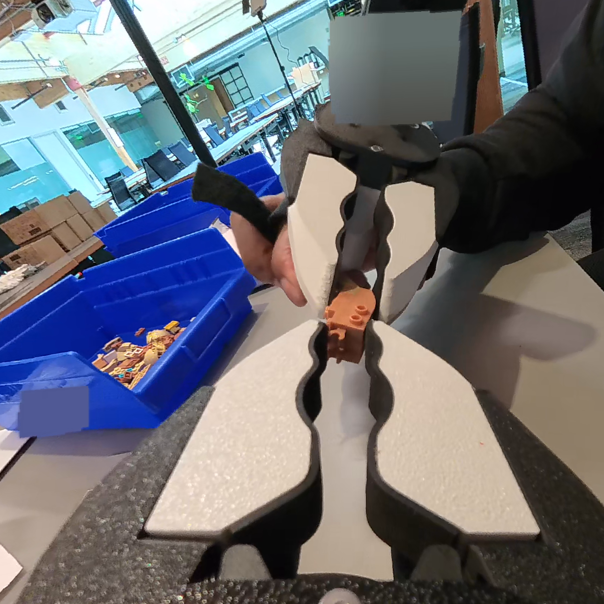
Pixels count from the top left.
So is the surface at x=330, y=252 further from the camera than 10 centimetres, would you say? Yes.
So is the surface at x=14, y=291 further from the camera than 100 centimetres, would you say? Yes.
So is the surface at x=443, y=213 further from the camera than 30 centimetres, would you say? No.
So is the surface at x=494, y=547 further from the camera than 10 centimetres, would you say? No.
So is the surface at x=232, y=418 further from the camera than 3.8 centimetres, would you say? Yes.
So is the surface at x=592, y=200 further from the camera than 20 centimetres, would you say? Yes.
